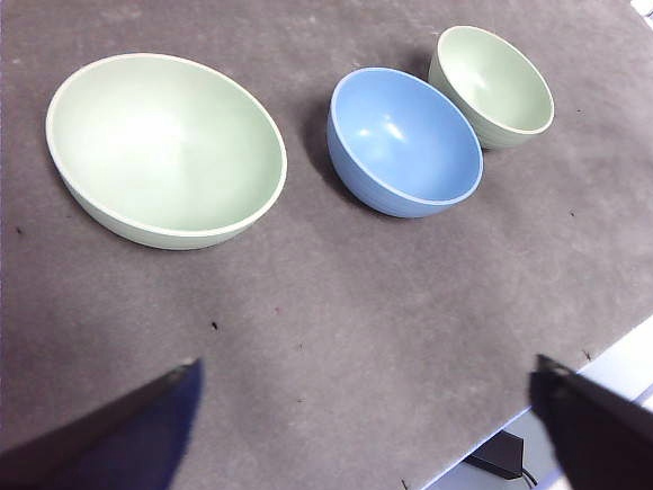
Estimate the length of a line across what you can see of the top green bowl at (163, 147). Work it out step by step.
True size ≈ 13.6 cm
Edges: (94, 63), (236, 233)
Size in the image = √((236 - 94)² + (233 - 63)²) = 222 px
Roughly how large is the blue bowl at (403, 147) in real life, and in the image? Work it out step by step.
True size ≈ 13.5 cm
Edges: (363, 69), (435, 212)
Size in the image = √((435 - 363)² + (212 - 69)²) = 160 px
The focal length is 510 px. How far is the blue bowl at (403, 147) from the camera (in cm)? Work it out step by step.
Distance from the camera = focal length · true size / size in the image = 510 · 13.5 / 160 = 43.0 cm
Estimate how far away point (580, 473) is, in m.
0.099
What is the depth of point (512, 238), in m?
0.492
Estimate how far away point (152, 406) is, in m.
0.092
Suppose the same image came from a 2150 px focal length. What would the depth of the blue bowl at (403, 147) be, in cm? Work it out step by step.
Distance from the camera = focal length · true size / size in the image = 2150 · 13.5 / 160 = 181.4 cm
